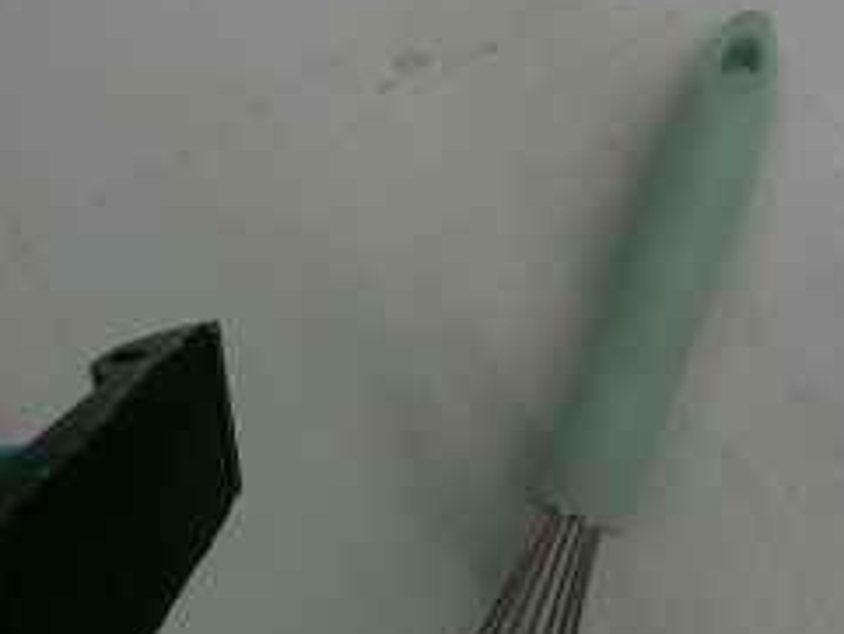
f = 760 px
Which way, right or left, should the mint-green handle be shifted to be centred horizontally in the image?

left

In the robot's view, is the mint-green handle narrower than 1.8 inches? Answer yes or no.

yes

